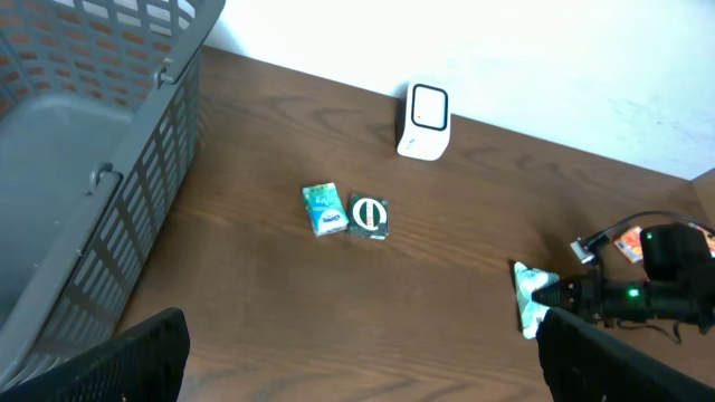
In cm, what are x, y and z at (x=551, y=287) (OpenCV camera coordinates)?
(30.6, 13.7, 57.7)

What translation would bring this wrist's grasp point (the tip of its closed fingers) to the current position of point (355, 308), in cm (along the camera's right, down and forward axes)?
(-0.5, 12.1, 43.0)

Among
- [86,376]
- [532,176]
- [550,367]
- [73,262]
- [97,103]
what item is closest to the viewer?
[86,376]

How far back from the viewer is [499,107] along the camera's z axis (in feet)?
2.519

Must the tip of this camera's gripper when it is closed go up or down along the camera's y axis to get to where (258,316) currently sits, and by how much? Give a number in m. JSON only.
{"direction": "down", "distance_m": 0.120}

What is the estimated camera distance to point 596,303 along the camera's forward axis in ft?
1.652

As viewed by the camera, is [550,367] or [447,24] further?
[447,24]

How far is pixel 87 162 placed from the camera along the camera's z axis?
1.667 feet

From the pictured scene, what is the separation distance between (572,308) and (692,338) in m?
0.356

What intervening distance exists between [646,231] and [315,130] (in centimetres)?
54.6

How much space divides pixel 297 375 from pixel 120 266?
248 millimetres

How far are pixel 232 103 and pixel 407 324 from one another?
0.470 metres

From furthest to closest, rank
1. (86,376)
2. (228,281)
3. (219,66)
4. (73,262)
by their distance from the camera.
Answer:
(219,66), (228,281), (73,262), (86,376)

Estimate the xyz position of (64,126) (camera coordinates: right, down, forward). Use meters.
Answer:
(-0.431, -0.109, 0.523)

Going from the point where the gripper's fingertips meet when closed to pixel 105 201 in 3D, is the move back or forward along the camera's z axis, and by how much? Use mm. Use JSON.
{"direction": "forward", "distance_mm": 155}

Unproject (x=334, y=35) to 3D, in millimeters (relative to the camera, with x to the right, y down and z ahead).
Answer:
(-45, -299, 649)

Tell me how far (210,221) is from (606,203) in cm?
80.4

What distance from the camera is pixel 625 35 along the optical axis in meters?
0.611

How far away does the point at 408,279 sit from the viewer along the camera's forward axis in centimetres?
57.0

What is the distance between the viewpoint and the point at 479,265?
2.037 feet

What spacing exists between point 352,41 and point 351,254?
0.385 metres

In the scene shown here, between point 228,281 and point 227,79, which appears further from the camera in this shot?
point 227,79

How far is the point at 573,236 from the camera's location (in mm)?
718

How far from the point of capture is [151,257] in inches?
18.82

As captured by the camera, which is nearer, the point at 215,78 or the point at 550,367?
the point at 550,367

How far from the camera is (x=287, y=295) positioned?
0.506 m

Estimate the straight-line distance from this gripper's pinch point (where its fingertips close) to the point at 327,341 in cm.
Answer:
43.0
